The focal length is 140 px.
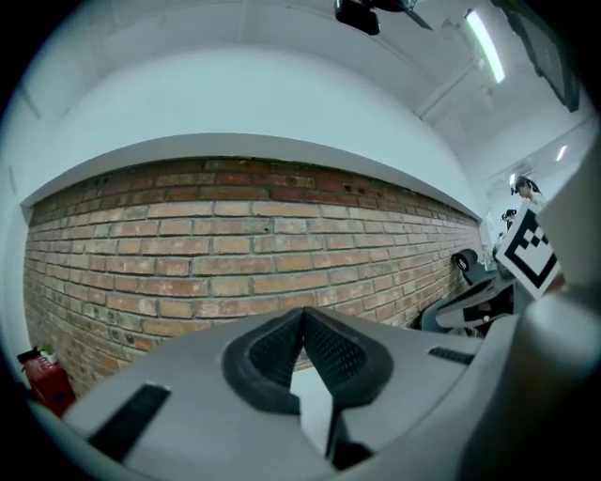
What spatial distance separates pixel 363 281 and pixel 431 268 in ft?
1.79

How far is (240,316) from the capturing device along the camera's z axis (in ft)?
1.12

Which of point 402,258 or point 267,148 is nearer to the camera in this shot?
point 267,148

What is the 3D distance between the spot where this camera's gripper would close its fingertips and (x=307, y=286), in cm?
31.9

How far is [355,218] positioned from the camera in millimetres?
536

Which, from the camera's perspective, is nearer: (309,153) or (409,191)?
(309,153)

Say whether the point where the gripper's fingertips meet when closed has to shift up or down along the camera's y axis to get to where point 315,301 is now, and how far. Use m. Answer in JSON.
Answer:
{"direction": "down", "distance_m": 0.135}

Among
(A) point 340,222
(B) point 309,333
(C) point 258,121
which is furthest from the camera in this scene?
(A) point 340,222

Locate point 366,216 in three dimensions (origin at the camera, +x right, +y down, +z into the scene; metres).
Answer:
(0.274, -0.096, 0.557)

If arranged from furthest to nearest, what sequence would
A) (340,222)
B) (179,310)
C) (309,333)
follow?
(340,222), (179,310), (309,333)

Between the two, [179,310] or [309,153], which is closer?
[179,310]

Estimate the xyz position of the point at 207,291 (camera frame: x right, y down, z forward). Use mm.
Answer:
(-255, 142, 332)

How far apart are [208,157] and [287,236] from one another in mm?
405

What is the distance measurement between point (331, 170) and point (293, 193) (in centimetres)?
21.3

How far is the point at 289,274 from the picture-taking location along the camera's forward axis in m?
0.41

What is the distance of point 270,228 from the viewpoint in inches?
16.89

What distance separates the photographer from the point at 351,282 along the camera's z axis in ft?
1.52

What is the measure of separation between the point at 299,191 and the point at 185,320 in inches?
21.19

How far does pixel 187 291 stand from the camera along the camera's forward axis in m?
0.32

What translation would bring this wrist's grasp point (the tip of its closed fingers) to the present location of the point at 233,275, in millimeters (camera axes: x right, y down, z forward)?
(-196, 47, 257)

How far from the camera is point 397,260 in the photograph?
1.824 ft

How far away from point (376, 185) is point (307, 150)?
0.41m

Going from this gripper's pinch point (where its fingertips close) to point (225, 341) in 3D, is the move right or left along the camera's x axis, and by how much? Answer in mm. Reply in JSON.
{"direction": "left", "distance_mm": 46}

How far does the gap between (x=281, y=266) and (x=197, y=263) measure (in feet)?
0.79

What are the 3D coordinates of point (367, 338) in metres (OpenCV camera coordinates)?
(0.035, 0.052, 0.061)

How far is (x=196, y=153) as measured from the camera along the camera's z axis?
1.147 ft

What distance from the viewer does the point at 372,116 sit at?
23.31 inches
